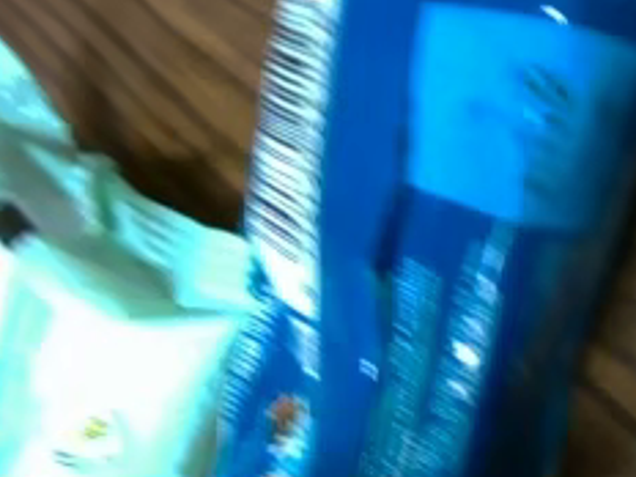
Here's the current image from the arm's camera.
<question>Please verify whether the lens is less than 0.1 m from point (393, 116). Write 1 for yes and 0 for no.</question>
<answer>1</answer>
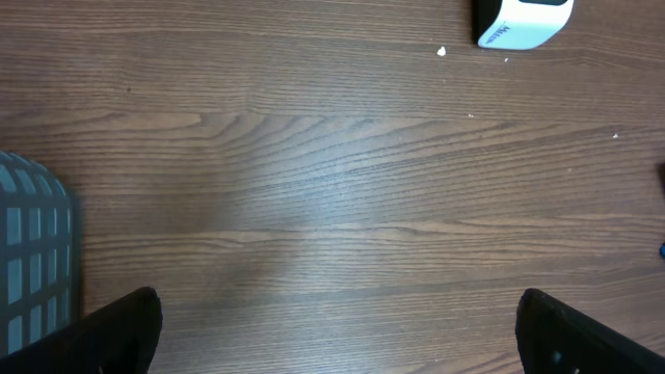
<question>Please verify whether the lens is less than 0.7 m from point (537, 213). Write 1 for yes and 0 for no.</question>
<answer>1</answer>
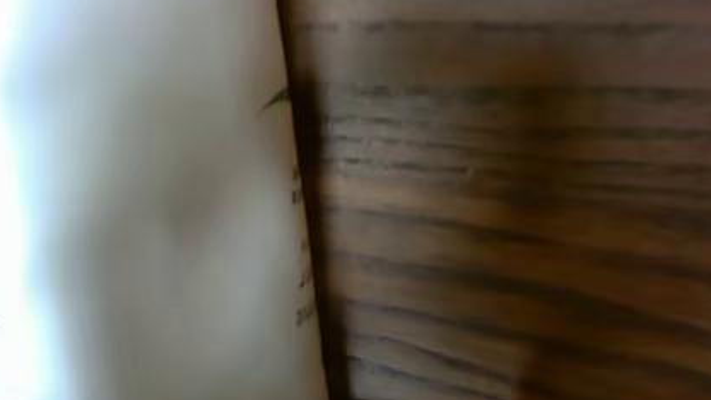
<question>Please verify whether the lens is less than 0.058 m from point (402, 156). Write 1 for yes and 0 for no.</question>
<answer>0</answer>
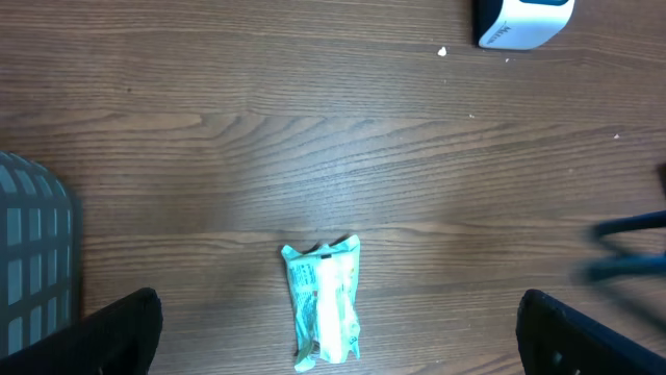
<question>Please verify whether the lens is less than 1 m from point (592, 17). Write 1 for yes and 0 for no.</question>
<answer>1</answer>
